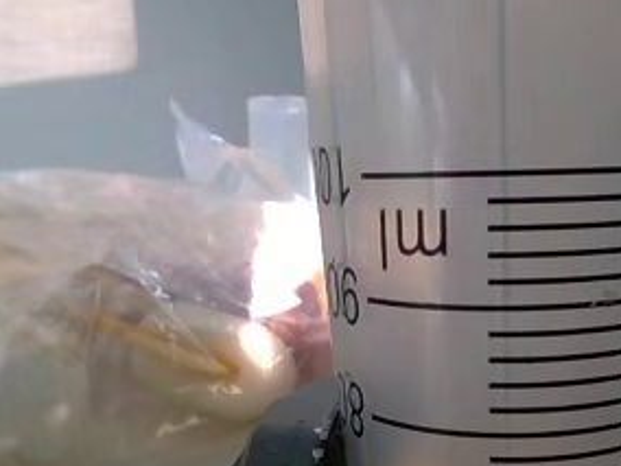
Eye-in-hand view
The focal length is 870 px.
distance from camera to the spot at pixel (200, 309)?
About 44.2 cm
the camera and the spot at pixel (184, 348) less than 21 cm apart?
No
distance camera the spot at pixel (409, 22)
About 7.2 cm
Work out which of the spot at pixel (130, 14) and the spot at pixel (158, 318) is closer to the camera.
The spot at pixel (158, 318)
